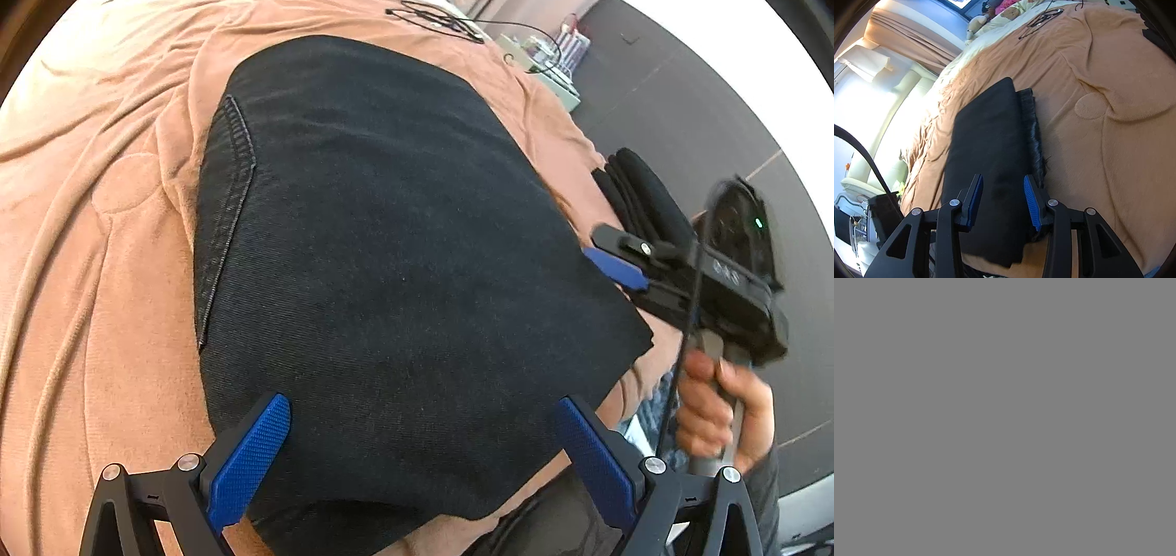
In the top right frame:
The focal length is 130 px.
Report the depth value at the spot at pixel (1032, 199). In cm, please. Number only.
9
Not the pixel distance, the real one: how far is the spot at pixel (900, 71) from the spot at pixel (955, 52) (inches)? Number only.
28
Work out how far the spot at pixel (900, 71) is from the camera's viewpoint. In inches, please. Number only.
41
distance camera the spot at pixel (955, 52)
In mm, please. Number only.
1291
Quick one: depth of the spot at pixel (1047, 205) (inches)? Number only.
3
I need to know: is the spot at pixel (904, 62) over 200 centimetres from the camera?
no
